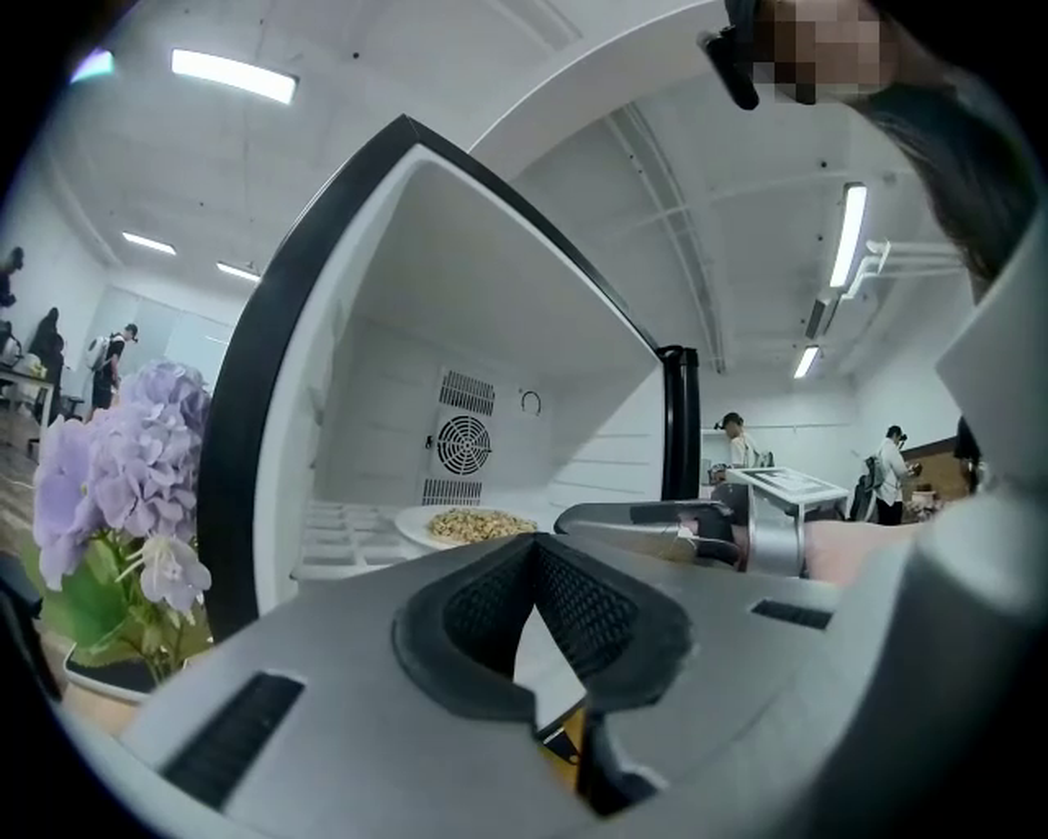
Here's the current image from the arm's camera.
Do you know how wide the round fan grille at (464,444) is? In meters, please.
0.073 meters
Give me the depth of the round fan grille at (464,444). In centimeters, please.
32.1 centimeters
